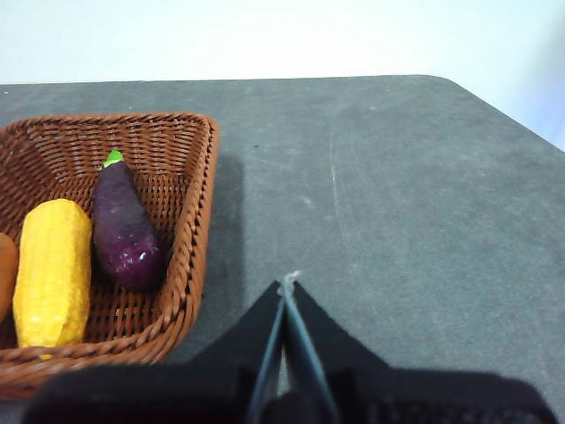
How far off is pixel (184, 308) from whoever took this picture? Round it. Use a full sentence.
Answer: Measured from the camera, pixel (184, 308) is 8 inches away.
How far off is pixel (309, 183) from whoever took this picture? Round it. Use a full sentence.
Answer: Measured from the camera, pixel (309, 183) is 17 inches away.
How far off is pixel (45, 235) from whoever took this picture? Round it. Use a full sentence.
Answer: Measured from the camera, pixel (45, 235) is 10 inches away.
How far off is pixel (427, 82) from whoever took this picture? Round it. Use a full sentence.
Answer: Measured from the camera, pixel (427, 82) is 29 inches away.
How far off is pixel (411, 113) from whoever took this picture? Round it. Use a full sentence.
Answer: Measured from the camera, pixel (411, 113) is 23 inches away.
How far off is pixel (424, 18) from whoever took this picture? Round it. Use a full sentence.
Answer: Measured from the camera, pixel (424, 18) is 27 inches away.
